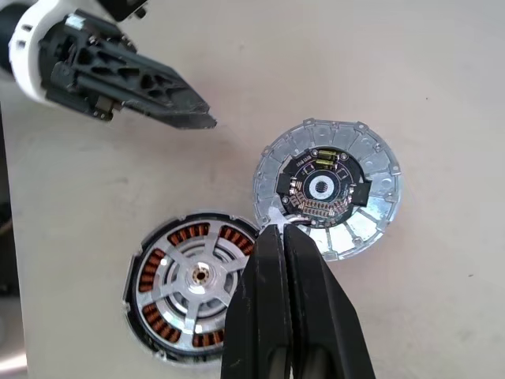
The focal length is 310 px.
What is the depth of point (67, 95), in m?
0.184
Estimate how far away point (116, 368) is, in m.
0.193
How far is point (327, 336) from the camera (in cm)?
6.0
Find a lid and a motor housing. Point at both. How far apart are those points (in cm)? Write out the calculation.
Lid: pixel (327, 189), depth ≈ 19.0 cm
Motor housing: pixel (154, 312), depth ≈ 17.6 cm
Gap in the image plane ≈ 12.3 cm
Depth gap = 19.0 − 17.6 = 1.4 cm
Distance = √(gap in the image plane² + depth gap²) = √(12.3² + 1.4²) = 12.4 cm
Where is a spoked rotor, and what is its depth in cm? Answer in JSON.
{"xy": [197, 276], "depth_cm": 18.5}
